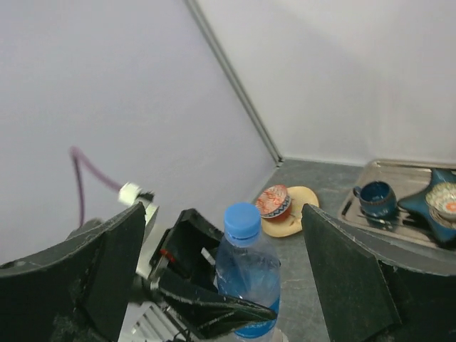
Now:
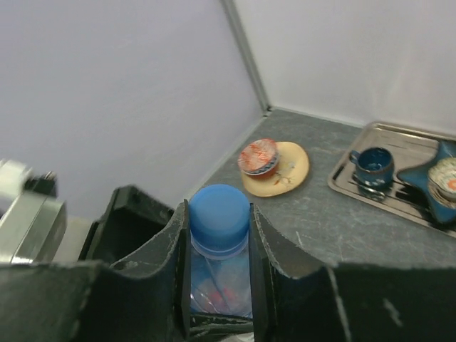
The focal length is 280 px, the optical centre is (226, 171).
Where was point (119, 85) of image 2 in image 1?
[150, 152]
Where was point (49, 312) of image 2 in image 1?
on the gripper
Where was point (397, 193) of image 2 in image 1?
[404, 221]
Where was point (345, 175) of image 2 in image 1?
[353, 210]
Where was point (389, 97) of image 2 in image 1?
[381, 138]
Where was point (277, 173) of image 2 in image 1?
[292, 215]
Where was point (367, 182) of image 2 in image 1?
[374, 214]
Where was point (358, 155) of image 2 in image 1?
[360, 190]
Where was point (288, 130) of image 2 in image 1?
[299, 176]
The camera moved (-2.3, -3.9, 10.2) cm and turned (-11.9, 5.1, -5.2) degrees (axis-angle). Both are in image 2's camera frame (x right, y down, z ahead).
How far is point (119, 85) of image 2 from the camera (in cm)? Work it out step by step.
Match in image 1: (150, 152)
Lens distortion: small
With the camera's turn undone = (150, 152) rotated by (11.9, -5.1, 5.2) degrees = (124, 82)
Shift in x = 124 - 119 = 5 px, too small to triangulate
Depth by eye ≈ 69.5 cm
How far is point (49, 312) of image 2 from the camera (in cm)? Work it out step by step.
Match in image 1: it moves with the camera, so can't triangulate
Depth by eye ≈ 3.0 cm
